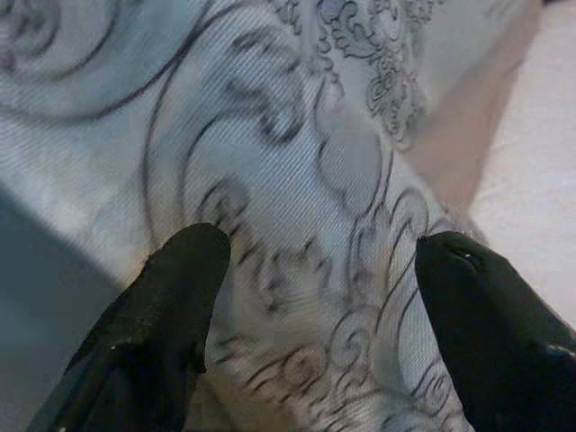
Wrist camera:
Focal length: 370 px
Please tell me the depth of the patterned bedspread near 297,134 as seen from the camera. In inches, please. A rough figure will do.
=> About 4 inches.
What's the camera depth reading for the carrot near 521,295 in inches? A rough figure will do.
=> This image doesn't seem to have a carrot in it.
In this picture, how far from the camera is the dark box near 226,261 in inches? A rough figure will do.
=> I don't see any dark box in this image.
